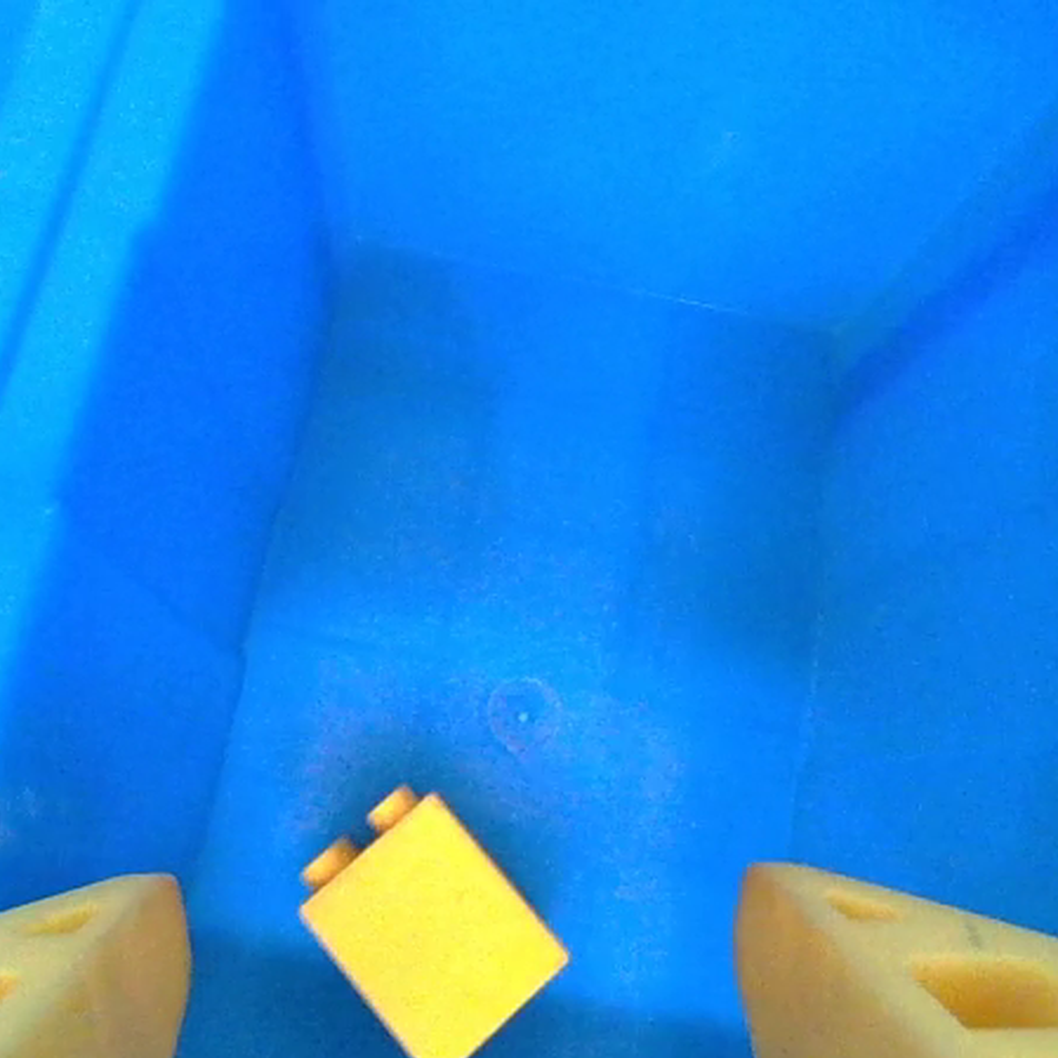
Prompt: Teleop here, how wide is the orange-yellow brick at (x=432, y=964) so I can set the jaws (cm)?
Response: 3.9 centimeters

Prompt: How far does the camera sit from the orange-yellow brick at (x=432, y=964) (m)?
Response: 0.161 meters

